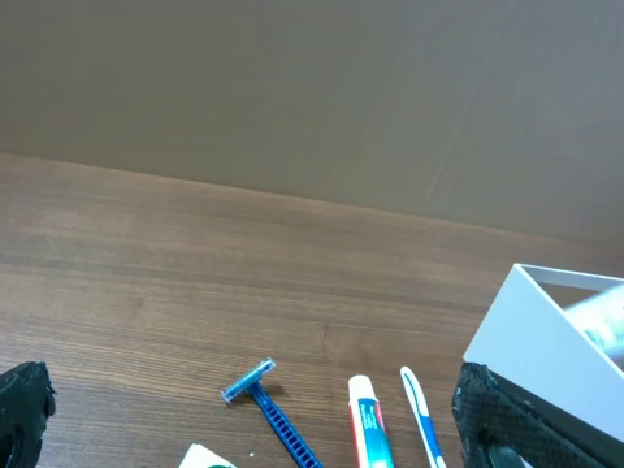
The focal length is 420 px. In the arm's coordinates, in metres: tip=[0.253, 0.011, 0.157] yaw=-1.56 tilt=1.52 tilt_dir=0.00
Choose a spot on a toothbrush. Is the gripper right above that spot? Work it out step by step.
Toothbrush: pixel (414, 390)
Spot straight below the gripper: below the image
Offset right in the image ≈ 0.148 m
Offset up in the image ≈ 0.153 m
Image right, in the arm's axes = (cos(yaw), sin(yaw)) = (cos(-1.56), sin(-1.56)) = (0.011, -1.000)
Image up, in the arm's axes = (-sin(yaw), cos(yaw)) = (1.000, 0.011)
Move = offset right × image right + offset up × image up = 0.148 × (0.011, -1.000) + 0.153 × (1.000, 0.011) = (0.155, -0.146) m
Goal = tip + move = (0.253, 0.011) + (0.155, -0.146) = (0.408, -0.135) m
Length of the move = √(0.155² + (-0.146)²) = 0.213 m
Lined up (within 0.02 m)? 0.213 ≥ 0.02, so no
